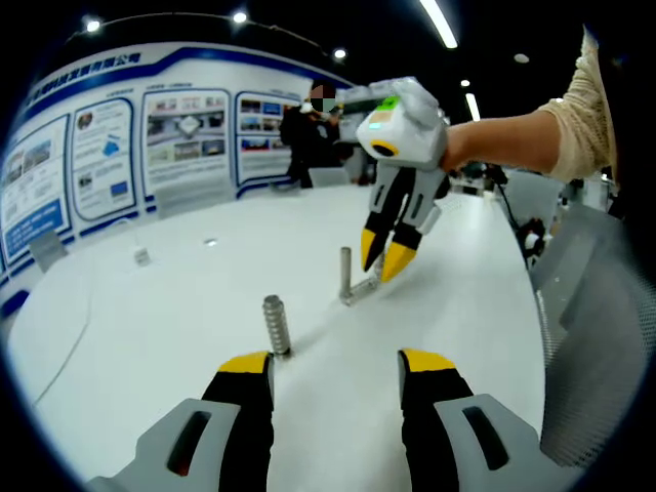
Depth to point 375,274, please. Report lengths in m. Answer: 0.291 m
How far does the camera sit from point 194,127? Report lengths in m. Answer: 1.510 m
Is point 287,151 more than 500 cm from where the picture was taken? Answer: no
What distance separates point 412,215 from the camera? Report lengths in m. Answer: 0.202 m
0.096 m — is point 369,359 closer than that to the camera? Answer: no
